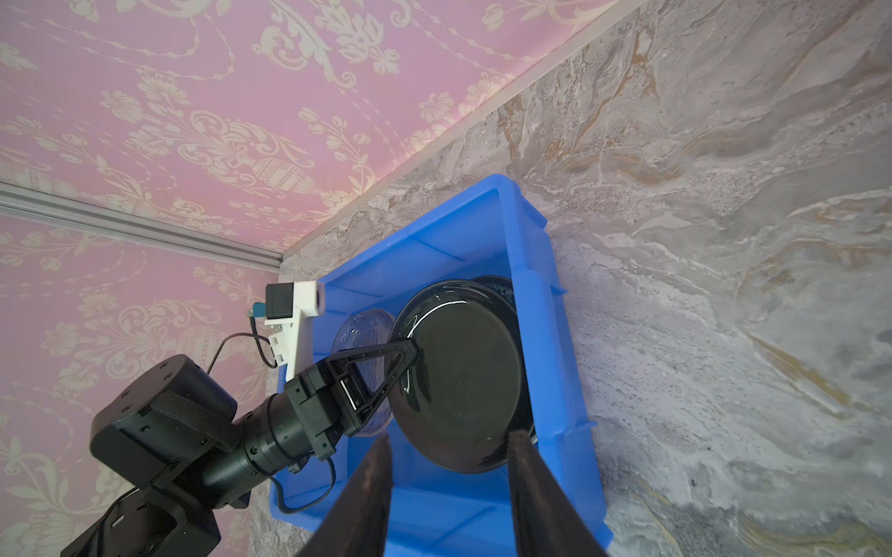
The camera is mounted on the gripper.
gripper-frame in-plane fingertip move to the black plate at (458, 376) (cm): 1 to the right, 12 down
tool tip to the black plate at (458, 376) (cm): 20
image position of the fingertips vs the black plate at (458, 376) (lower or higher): lower
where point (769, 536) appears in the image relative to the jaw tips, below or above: below
